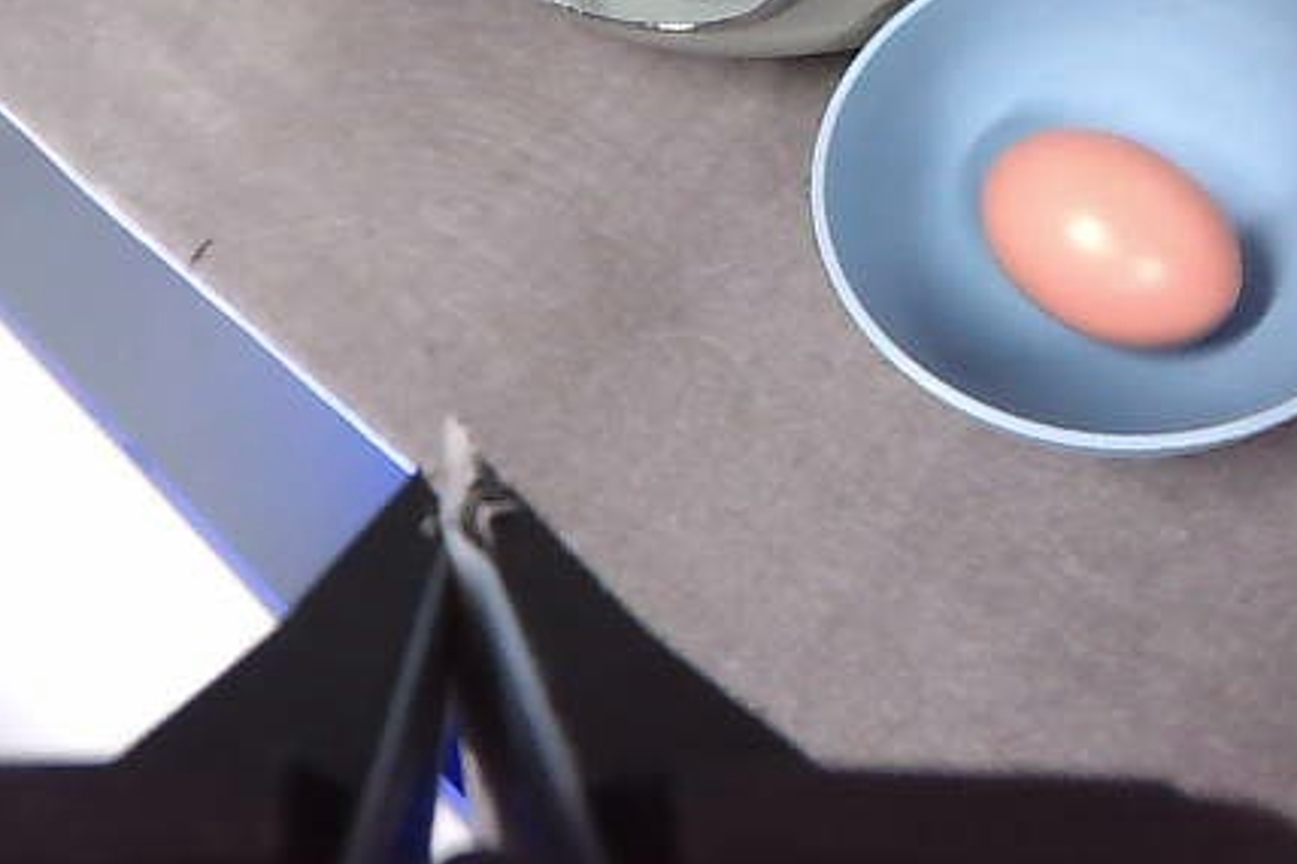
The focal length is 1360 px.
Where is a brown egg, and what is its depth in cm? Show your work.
Location: (1104, 225)
Opposite edges: (1058, 319), (1165, 157)
Size in pixels = √((1165 − 1058)² + (319 − 157)²) = 194 px
Real size ≈ 4.3 cm
Distance = focal length × real size ÷ size in pixels = 1360 × 4.3 ÷ 194 = 30.1 cm
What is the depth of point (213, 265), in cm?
43.0
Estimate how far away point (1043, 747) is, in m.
0.296
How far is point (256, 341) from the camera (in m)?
0.416
